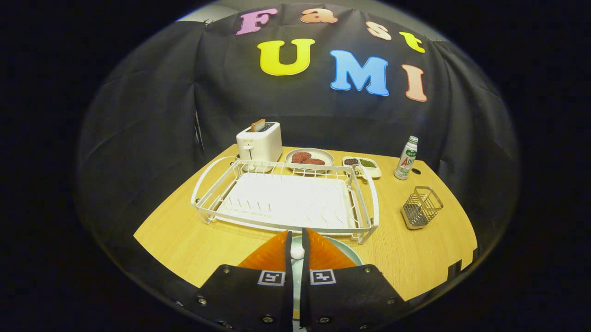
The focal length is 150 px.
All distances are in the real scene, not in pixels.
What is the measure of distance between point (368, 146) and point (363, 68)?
560 mm

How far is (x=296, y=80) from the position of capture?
2.230 feet

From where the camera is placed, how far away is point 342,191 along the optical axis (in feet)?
1.491

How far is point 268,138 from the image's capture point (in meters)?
0.499

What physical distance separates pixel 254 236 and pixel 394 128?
3.136ft

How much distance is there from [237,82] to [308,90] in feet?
1.397

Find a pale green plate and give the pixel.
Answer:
[345,249]

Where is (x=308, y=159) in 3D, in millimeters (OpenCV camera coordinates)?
(35, -57, 614)

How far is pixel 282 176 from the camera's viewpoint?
1.701ft

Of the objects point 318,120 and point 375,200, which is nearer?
point 375,200

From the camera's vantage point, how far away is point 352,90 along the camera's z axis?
685mm

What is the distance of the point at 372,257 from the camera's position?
24.4 centimetres

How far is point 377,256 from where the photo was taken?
0.245m

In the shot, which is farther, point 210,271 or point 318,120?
point 318,120

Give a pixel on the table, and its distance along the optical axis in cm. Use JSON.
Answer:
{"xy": [184, 240], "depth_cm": 25.8}

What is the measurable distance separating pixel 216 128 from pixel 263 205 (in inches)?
29.55

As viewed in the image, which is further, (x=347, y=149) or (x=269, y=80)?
(x=347, y=149)

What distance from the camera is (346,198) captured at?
42.3 centimetres

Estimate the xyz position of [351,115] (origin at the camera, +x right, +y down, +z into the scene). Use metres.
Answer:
(0.288, -0.368, 0.763)
